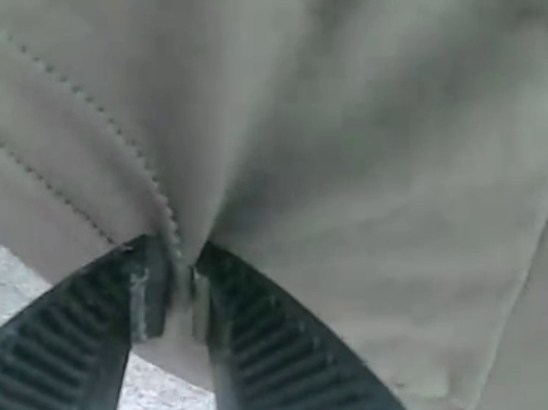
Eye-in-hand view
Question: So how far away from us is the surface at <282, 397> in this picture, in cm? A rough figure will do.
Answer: 9

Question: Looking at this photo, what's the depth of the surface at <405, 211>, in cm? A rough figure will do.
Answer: 13

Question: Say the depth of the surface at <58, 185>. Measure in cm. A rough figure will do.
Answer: 12

